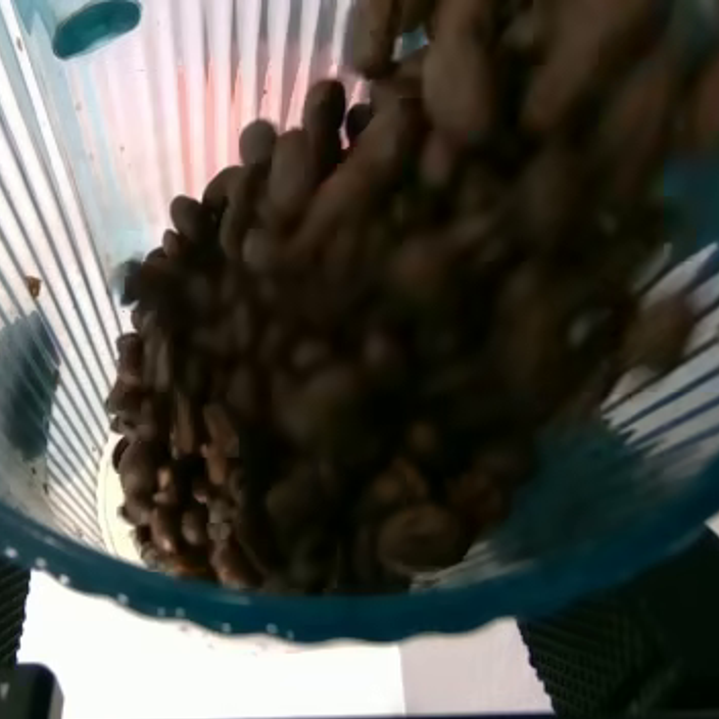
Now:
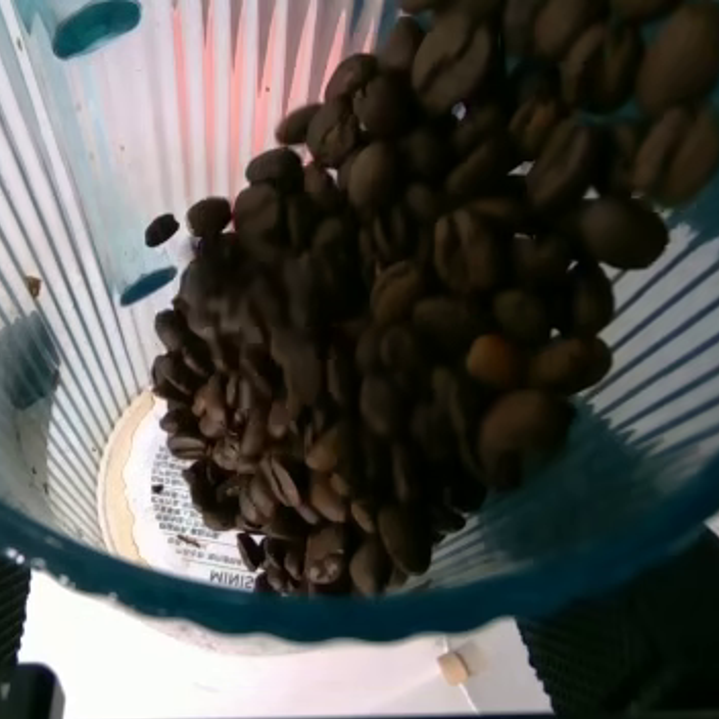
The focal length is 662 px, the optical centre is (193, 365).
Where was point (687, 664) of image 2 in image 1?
on the gripper
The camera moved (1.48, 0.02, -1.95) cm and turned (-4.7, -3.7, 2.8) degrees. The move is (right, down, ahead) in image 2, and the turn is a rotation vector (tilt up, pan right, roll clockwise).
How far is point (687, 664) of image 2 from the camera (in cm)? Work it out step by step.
In image 1: it moves with the camera, so can't triangulate
Depth ≈ 6.8 cm
